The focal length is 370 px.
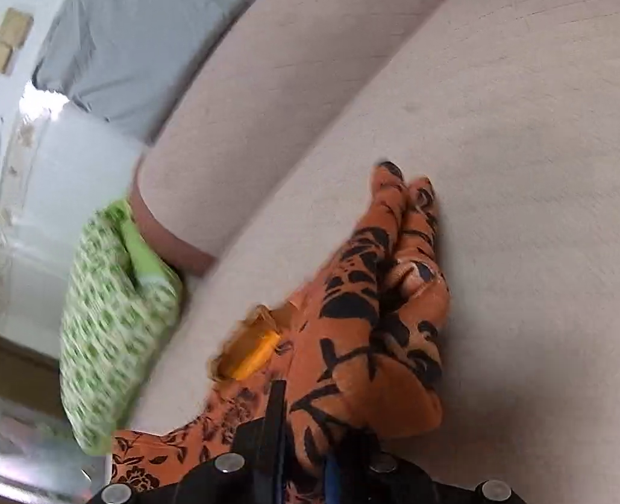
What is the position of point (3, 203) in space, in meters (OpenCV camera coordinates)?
(-0.953, -0.184, 0.871)

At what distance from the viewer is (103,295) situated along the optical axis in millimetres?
646

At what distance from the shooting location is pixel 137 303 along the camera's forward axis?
2.097 ft

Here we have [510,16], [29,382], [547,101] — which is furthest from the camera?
[29,382]

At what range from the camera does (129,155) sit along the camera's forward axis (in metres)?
0.871

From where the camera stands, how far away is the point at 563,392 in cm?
15.2

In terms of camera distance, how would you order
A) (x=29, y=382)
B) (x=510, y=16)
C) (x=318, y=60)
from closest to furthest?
(x=510, y=16), (x=318, y=60), (x=29, y=382)

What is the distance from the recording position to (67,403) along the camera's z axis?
2.269ft

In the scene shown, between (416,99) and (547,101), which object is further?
(416,99)

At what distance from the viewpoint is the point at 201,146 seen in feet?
2.025

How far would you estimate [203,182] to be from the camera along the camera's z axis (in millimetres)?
639

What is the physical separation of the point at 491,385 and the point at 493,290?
0.062 meters

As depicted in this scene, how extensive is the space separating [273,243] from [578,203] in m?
0.390

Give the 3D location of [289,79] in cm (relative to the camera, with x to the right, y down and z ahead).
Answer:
(-3.1, -27.6, 55.2)

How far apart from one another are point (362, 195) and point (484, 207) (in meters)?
0.159

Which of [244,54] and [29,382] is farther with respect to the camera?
[29,382]

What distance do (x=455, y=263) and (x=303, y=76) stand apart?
425mm

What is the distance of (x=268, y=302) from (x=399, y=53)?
40.7cm

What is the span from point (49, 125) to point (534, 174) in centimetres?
104.7

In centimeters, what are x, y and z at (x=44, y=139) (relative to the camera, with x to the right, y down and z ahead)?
(-71.3, -32.9, 79.4)

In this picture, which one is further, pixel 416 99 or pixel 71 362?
pixel 71 362

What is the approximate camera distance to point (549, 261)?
194 mm

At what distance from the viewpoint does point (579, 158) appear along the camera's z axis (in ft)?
0.656
